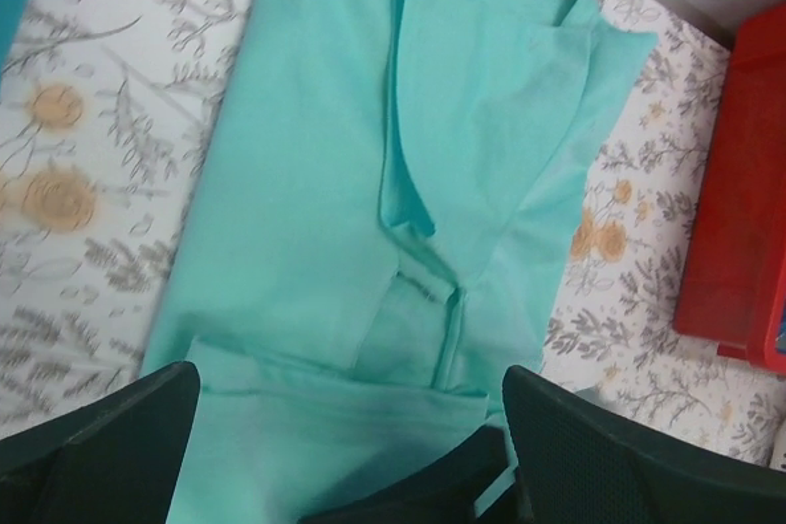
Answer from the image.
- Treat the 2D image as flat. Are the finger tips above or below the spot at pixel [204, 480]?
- above
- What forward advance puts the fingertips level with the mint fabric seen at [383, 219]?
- about 137 mm
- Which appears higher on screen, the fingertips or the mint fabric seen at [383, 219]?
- the mint fabric seen at [383, 219]
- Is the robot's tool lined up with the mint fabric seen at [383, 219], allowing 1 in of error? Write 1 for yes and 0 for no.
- 0
